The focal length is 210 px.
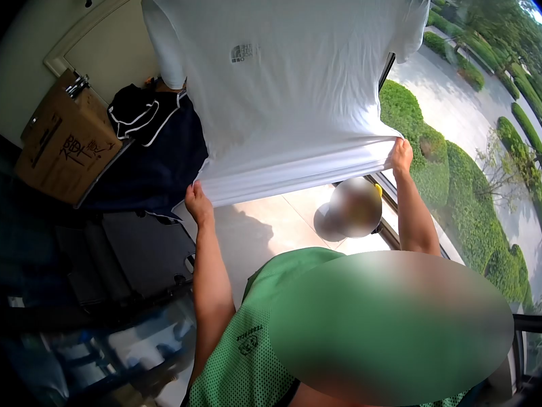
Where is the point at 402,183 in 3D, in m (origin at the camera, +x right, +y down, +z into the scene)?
(0.295, -0.042, 0.403)

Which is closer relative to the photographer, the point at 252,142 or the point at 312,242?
the point at 252,142

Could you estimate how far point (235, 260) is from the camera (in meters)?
1.329

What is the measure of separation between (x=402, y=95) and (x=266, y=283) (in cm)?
461.5

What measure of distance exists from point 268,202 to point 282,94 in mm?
1061

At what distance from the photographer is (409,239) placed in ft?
1.062

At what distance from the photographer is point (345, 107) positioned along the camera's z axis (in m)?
0.371

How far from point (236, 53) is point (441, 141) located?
5424mm

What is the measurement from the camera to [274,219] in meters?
1.347

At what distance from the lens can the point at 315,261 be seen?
1.319 ft

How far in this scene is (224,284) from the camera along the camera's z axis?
1.231ft

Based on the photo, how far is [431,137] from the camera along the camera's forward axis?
3834 millimetres

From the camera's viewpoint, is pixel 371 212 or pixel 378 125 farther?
pixel 371 212

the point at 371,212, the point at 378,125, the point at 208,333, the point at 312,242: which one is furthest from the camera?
the point at 312,242

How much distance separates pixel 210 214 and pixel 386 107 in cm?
417.6

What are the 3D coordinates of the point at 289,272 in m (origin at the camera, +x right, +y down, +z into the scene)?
(0.034, 0.134, 0.387)

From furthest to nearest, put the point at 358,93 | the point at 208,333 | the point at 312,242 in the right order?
1. the point at 312,242
2. the point at 358,93
3. the point at 208,333

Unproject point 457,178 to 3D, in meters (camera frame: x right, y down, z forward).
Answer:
(4.904, -0.606, 3.836)

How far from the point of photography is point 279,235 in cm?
132.1

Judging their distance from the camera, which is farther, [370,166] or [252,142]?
[370,166]

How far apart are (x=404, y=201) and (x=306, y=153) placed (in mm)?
240

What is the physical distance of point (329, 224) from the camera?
4.213 ft

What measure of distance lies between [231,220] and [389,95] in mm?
3992
